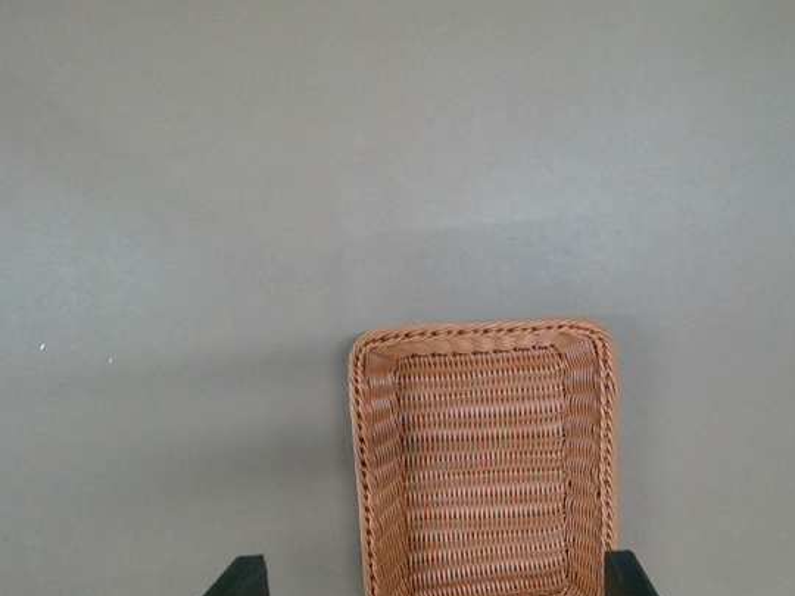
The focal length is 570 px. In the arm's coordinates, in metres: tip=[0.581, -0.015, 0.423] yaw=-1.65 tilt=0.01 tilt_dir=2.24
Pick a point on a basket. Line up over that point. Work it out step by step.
Basket: pixel (362, 484)
Going straight down, the gripper lands at: (462, 365)
Gap right in the picture ≈ -0.093 m
Gap up in the picture ≈ -0.104 m
Picture right, in the arm's axes = (cos(yaw), sin(yaw)) = (cos(-1.65), sin(-1.65)) = (-0.079, -0.997)
Picture up, in the arm's axes = (-sin(yaw), cos(yaw)) = (0.997, -0.079)
Move = gap right × picture right + gap up × picture up = -0.093 × (-0.079, -0.997) + (-0.104) × (0.997, -0.079) = (-0.096, 0.101) m
Target = tip + move = (0.581, -0.015) + (-0.096, 0.101) = (0.485, 0.086) m
Distance to move = √((-0.096)² + 0.101²) = 0.139 m
Lined up before moving (within 0.02 m)? 0.139 ≥ 0.02, so no
